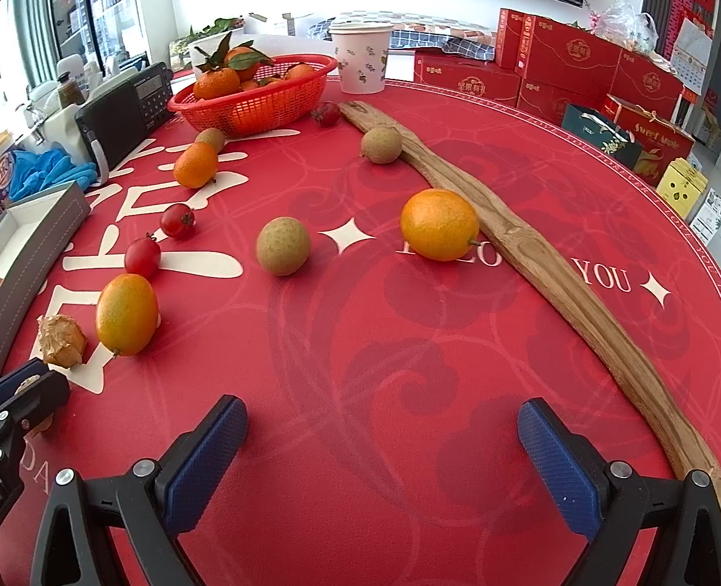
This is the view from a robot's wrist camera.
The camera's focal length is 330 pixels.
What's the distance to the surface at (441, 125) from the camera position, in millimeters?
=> 264 millimeters from the camera.
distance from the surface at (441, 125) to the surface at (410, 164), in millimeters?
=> approx 90 millimeters
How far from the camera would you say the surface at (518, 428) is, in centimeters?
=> The depth is 10.3 centimeters.
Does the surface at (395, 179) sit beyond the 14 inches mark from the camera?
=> no
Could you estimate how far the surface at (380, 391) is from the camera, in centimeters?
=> Close to 11.8 centimeters.
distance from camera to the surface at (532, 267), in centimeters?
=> Approximately 14.3 centimeters.
